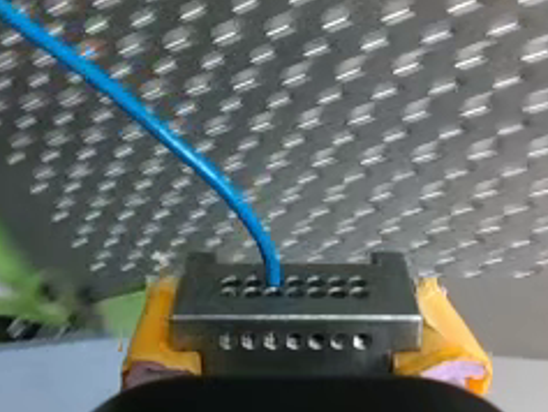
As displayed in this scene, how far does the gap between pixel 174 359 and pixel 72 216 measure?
0.255 metres

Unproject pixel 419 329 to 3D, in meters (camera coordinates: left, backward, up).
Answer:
(-0.023, -0.111, -0.020)

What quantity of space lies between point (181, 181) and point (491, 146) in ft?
0.438

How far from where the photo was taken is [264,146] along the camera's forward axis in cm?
27.9

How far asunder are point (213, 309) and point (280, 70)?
0.151 m

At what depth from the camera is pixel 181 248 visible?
34.8cm

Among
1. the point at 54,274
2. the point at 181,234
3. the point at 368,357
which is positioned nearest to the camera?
the point at 368,357

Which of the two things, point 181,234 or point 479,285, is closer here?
point 479,285

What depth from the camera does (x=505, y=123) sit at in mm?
239

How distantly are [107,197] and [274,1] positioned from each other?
0.147 metres

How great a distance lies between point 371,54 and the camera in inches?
9.14

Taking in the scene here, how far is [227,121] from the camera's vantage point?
27.4cm

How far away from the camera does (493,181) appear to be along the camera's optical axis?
259 millimetres

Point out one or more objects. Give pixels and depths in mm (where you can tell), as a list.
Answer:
- cable [82, 65]
- table [539, 82]: 223 mm

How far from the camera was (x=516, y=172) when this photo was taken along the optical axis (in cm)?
25.2

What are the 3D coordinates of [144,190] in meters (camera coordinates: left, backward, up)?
(0.060, -0.322, 0.007)

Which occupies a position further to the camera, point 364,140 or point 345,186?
point 345,186

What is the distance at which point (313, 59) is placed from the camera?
0.784ft
